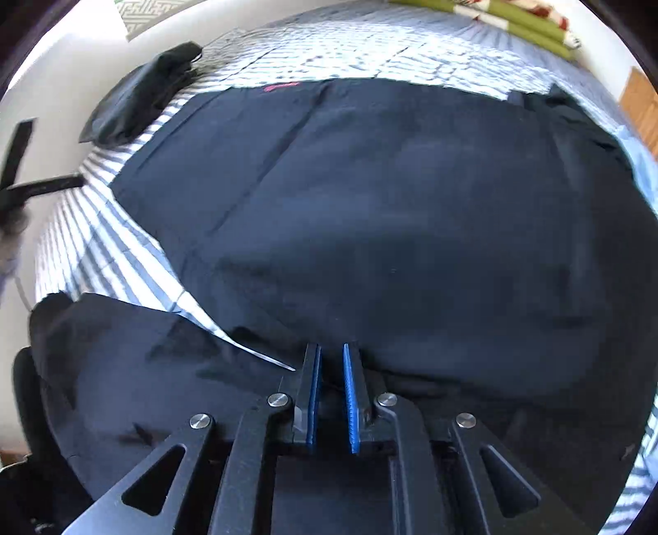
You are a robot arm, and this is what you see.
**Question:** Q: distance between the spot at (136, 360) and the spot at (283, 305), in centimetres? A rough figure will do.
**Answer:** ~11 cm

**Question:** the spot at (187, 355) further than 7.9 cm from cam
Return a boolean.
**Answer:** true

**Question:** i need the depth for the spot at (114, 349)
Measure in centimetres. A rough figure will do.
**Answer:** ~14 cm

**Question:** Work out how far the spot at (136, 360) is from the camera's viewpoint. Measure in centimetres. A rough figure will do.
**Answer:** ~13 cm

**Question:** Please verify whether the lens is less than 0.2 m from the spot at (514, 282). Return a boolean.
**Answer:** true

